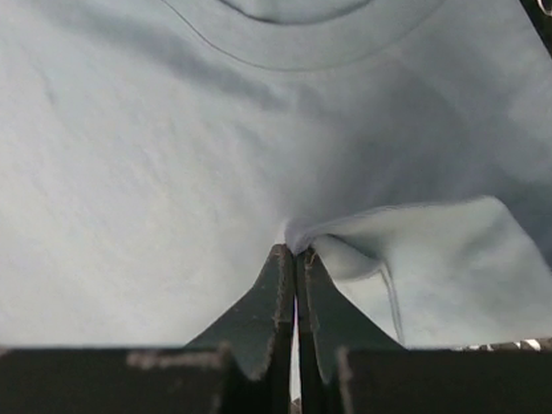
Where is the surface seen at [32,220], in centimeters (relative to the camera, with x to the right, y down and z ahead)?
(-18.7, 1.0, 40.8)

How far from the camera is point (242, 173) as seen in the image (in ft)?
0.980

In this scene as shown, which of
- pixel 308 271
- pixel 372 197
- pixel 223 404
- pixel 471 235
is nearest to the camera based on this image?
pixel 223 404

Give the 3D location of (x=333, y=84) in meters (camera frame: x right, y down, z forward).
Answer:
(0.028, -0.060, 0.252)

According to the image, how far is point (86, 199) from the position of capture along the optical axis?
370mm

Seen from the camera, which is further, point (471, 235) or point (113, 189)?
point (113, 189)

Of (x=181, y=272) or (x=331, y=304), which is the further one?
(x=181, y=272)

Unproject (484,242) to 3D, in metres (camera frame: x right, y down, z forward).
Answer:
(0.091, 0.015, 0.222)

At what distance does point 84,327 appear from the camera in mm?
433

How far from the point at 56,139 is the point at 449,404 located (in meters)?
0.368

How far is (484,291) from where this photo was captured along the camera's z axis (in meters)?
0.229

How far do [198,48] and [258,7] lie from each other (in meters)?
0.043

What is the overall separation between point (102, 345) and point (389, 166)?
29.5 cm

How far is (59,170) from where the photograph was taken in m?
0.370

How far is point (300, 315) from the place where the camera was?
98 mm

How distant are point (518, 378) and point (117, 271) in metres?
0.377

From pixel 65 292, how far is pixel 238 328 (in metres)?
0.379

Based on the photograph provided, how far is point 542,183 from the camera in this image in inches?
8.80

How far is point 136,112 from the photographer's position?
316mm

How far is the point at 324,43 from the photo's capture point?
0.245 m

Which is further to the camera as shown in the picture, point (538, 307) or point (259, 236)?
point (259, 236)

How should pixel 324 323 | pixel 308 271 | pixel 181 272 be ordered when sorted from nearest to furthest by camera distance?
pixel 324 323
pixel 308 271
pixel 181 272

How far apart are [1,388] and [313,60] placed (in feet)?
0.772
